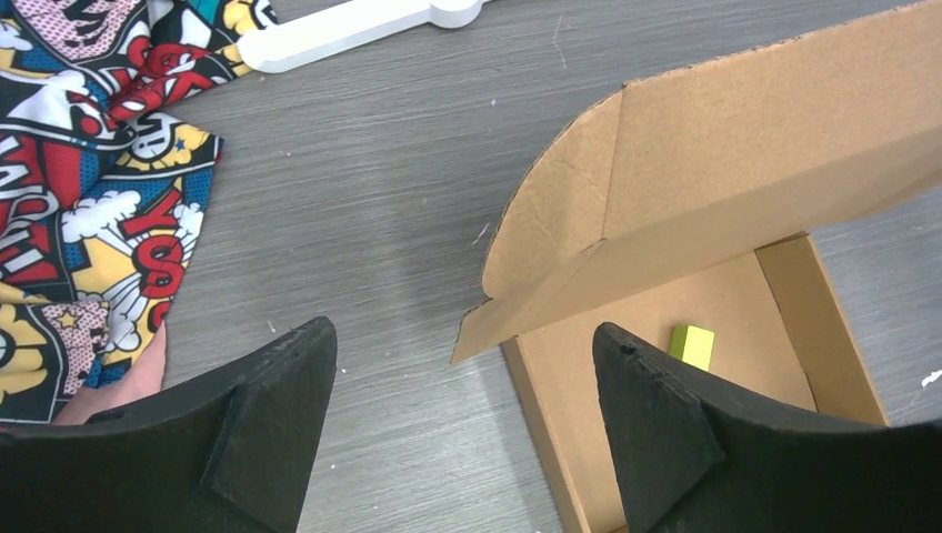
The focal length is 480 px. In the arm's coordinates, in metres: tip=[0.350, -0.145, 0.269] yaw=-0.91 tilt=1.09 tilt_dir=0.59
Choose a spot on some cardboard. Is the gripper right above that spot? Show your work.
Cardboard: pixel (773, 141)
Where the gripper would land: (425, 354)
Error right in the picture ≈ 0.107 m
Error up in the picture ≈ 0.064 m
Picture right, in the arm's axes = (cos(yaw), sin(yaw)) = (cos(-0.91), sin(-0.91)) = (0.614, -0.790)
Picture up, in the arm's axes = (-sin(yaw), cos(yaw)) = (0.790, 0.614)
Move = error right × picture right + error up × picture up = 0.107 × (0.614, -0.790) + 0.064 × (0.790, 0.614) = (0.116, -0.045) m
Goal = tip + move = (0.350, -0.145) + (0.116, -0.045) = (0.466, -0.190) m
Distance to move = √(0.116² + (-0.045)²) = 0.124 m
Lined up (within 0.02 m)? 0.124 ≥ 0.02, so no
